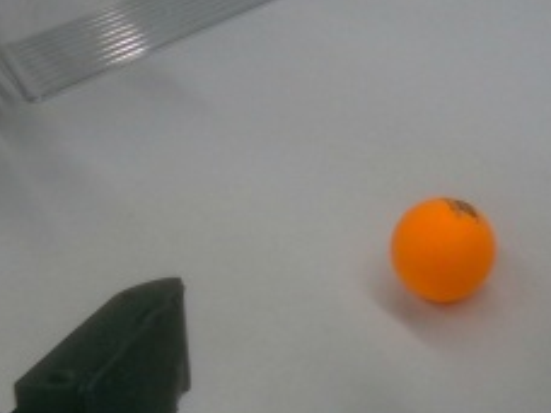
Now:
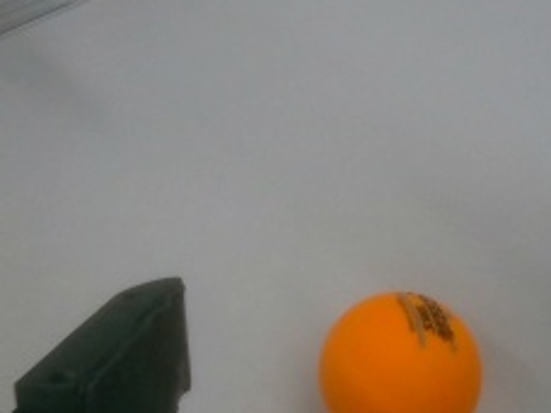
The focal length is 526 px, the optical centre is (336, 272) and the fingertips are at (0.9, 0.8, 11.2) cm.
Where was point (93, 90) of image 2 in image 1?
[199, 99]
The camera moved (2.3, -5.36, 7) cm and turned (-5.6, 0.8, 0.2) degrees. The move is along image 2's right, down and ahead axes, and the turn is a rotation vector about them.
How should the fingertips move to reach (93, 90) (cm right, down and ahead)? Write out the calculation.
Match in image 1: (199, 99)
Lens distortion: small
Without the rotation = (199, 99) rotated by (5.6, -0.8, -0.2) degrees = (185, 40)
Shift in x = 185 - 93 = 92 px
Pixels from centre = 185 - 336 = -151 px
Depth = (focal length * move right - pixels from centre * move ahead) / shift = (526 * 2.3 - (-151) * 7) / 92 = (1209.8 - (-1057)) / 92 = 2266.8 / 92 = 24.6 cm
Right of the camera = (x - centre x) * depth / focal length = (93 - 336) * 24.6 / 526 = -11.4 cm
Down from the camera = (y - centre y) * depth / focal length = (90 - 272) * 24.6 / 526 = -8.5 cm
Offset = (right, down, depth) - fingertips = (-11.4, -8.5, 24.6) - (0.9, 0.8, 11.2) = (-12.3, -9.3, 13.4) cm
Is that point where the fingertips would close? no
